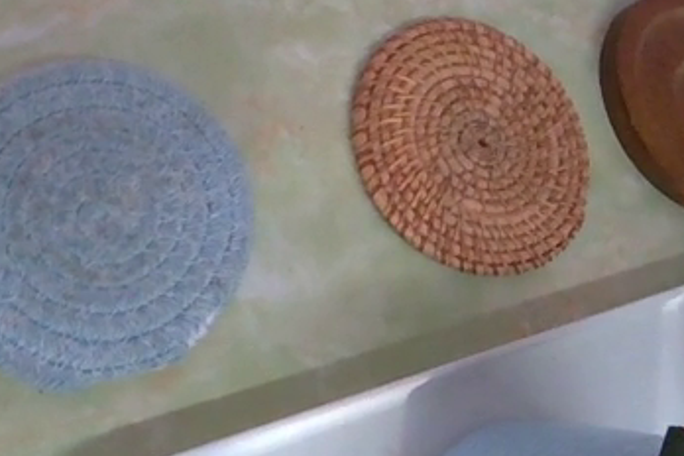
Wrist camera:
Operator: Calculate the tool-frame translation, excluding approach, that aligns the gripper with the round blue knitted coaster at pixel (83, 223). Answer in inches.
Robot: 2.5 in left, 2.4 in down.
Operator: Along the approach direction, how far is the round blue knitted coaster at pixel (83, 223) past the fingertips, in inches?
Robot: Approx. 5.4 in.
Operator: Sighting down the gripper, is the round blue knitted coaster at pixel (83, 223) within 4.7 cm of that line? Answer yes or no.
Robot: No.
